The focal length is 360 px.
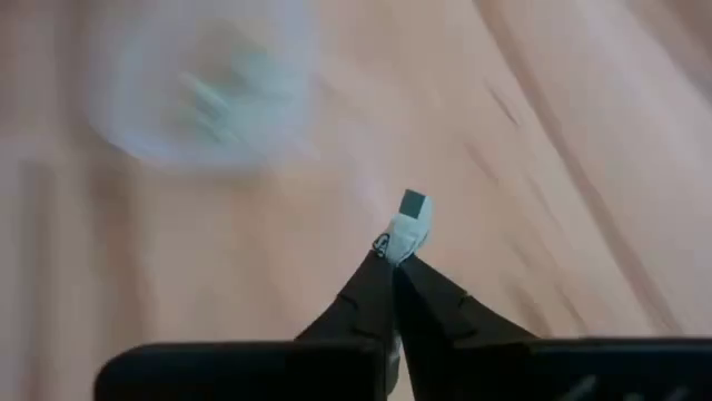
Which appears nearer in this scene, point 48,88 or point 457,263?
point 457,263

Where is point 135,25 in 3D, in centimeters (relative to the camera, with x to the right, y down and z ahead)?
(-15.5, -12.1, 24.5)

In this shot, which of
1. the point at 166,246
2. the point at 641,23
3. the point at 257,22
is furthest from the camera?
the point at 257,22

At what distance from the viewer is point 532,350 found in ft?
0.118

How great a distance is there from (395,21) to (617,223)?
145mm

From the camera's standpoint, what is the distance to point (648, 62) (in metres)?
0.157

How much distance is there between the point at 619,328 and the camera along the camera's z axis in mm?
136

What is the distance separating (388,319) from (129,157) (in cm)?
21.3

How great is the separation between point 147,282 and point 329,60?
156 mm

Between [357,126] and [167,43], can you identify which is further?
[167,43]

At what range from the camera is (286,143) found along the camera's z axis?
192 mm

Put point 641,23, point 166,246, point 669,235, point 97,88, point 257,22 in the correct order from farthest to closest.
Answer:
1. point 97,88
2. point 257,22
3. point 166,246
4. point 641,23
5. point 669,235

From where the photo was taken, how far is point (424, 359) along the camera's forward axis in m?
0.073

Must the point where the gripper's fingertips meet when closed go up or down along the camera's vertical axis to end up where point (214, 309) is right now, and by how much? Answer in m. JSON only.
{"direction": "down", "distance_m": 0.035}

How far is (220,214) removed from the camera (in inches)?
7.54

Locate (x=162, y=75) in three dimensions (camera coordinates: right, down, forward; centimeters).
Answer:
(-12.6, -8.0, 22.7)

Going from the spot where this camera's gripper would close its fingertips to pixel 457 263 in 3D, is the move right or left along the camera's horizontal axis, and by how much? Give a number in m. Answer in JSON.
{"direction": "right", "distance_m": 0.031}

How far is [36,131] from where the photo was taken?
0.242 m

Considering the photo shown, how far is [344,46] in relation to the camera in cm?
19.9

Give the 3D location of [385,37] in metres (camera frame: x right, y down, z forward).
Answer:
(0.013, -0.088, 0.194)

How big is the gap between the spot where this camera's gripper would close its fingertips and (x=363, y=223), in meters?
0.064

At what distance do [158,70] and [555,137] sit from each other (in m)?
0.233

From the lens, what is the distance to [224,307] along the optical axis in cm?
17.8

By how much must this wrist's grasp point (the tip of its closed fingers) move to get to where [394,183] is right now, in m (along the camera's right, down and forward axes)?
(0.005, -0.027, 0.063)

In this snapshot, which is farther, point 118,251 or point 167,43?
point 167,43

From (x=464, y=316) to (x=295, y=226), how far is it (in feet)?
0.411

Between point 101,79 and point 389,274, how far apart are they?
0.256 metres
